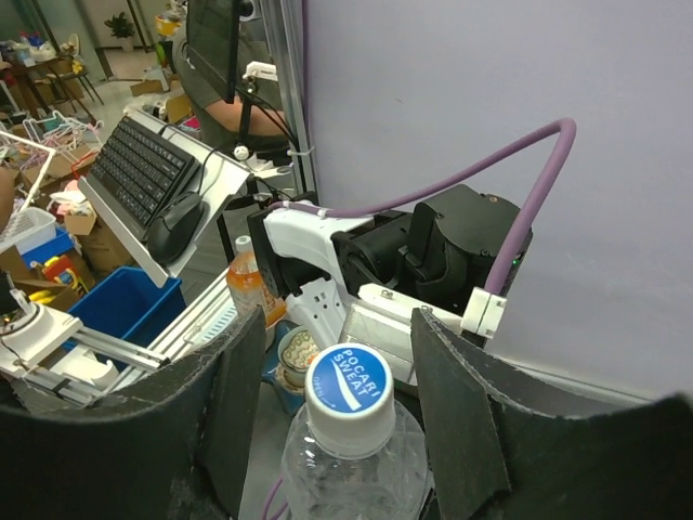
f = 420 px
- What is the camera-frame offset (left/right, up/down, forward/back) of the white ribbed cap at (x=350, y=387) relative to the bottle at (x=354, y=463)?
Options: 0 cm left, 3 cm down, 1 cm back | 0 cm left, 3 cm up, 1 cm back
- 0 cm left, 3 cm up, 1 cm back
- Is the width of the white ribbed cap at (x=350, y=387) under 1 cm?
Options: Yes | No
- No
